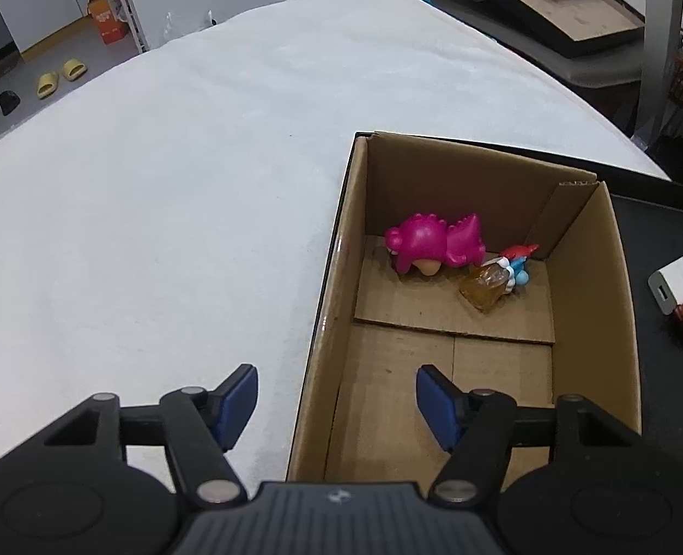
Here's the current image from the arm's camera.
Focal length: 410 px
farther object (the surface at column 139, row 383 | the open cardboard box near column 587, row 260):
the surface at column 139, row 383
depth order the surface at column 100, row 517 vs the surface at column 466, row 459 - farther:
the surface at column 466, row 459
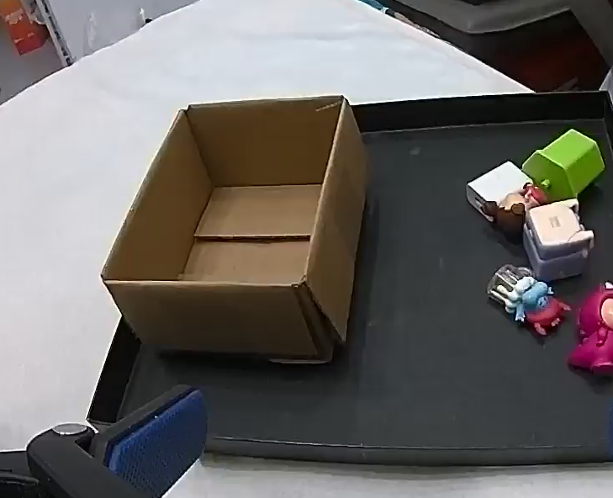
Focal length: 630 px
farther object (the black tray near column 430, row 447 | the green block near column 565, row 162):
the green block
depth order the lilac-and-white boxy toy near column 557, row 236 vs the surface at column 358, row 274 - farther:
the surface at column 358, row 274
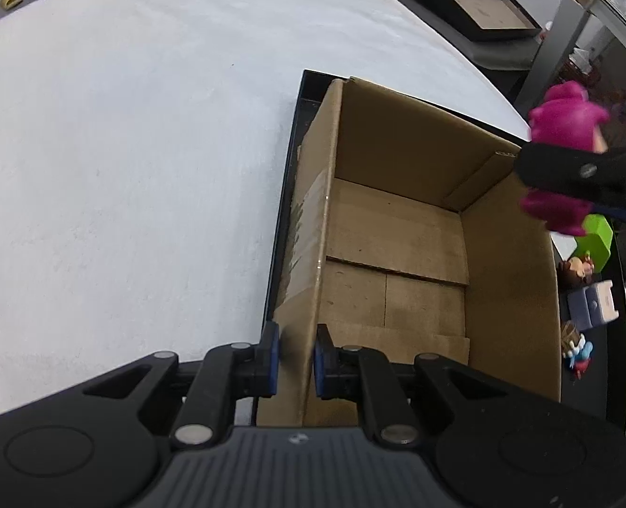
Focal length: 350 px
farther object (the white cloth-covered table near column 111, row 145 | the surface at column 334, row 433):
the white cloth-covered table near column 111, row 145
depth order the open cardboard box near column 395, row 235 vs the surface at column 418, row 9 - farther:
the surface at column 418, row 9
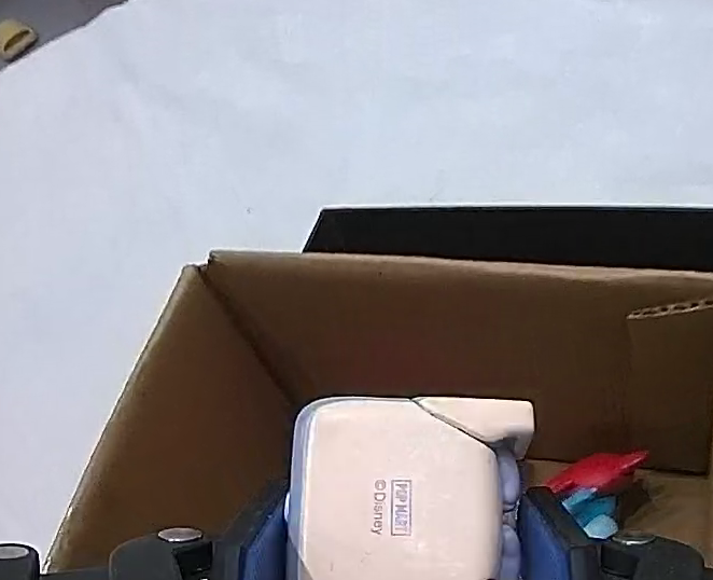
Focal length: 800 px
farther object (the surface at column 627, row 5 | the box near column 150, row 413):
the surface at column 627, row 5
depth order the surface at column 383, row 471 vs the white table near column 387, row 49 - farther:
the white table near column 387, row 49
